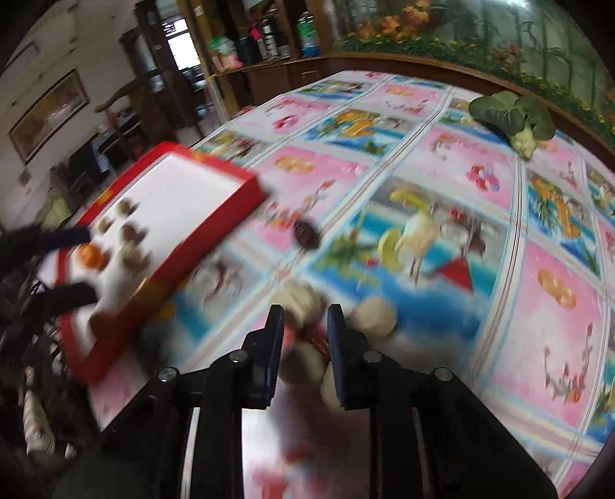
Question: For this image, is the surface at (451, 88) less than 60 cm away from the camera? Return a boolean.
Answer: true

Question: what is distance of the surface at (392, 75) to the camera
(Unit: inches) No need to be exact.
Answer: 16 in

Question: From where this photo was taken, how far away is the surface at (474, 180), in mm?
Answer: 186 mm

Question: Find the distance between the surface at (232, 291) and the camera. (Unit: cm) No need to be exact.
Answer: 17 cm

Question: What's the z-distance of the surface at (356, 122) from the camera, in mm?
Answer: 293 mm

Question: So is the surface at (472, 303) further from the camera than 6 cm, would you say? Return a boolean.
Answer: true

